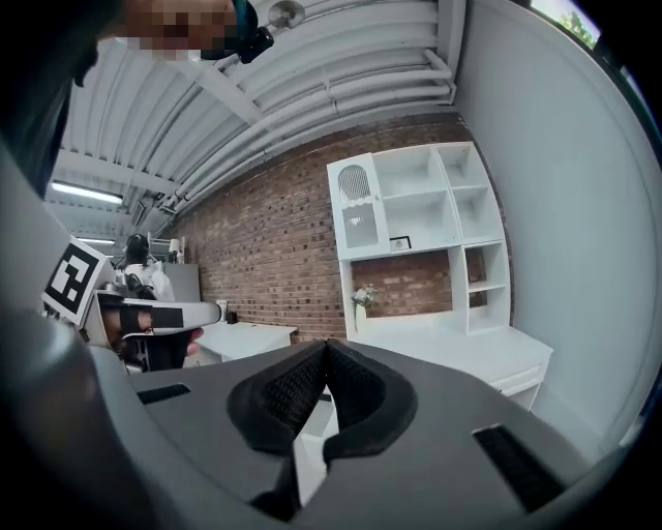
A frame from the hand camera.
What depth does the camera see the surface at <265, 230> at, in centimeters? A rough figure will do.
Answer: Maybe 148 centimeters.
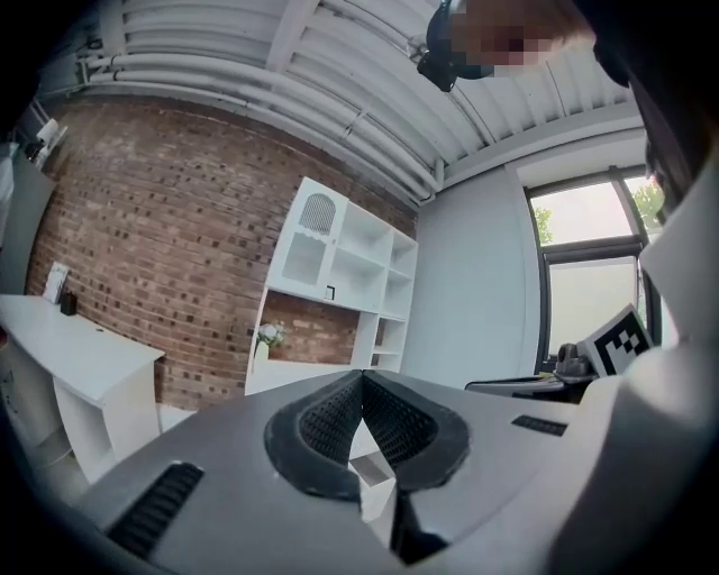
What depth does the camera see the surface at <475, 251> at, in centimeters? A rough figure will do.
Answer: Maybe 124 centimeters.
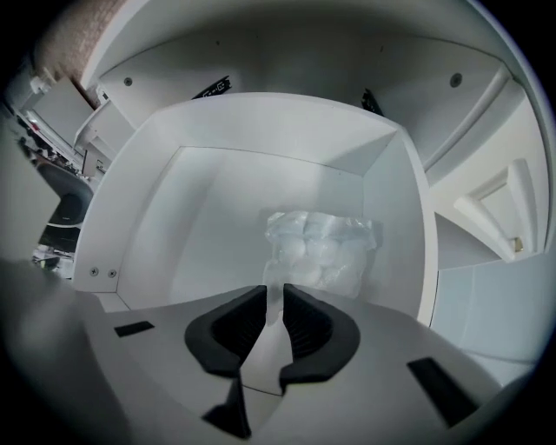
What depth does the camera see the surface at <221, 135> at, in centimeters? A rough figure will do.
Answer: Maybe 14 centimeters.
